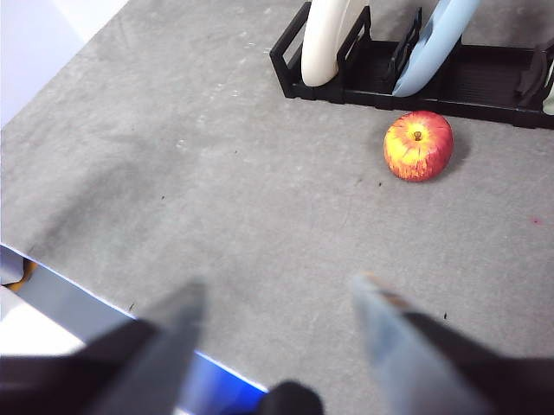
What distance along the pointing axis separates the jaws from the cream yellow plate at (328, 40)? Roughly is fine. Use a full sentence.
The approach-axis offset between the TCP and the cream yellow plate at (328, 40) is 37 centimeters.
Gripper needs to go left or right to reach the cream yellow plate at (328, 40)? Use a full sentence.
Relative to my fingers, the cream yellow plate at (328, 40) is on my right.
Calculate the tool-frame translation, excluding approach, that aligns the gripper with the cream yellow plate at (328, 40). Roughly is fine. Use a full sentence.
To line the gripper up with the cream yellow plate at (328, 40) in its own frame, it should move 5 centimeters to the right and 9 centimeters up.
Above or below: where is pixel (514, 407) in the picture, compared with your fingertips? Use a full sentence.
Pixel (514, 407) appears below the fingertips in the picture.
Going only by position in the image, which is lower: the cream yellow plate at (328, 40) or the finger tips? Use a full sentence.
In the image, the finger tips appear lower than the cream yellow plate at (328, 40).
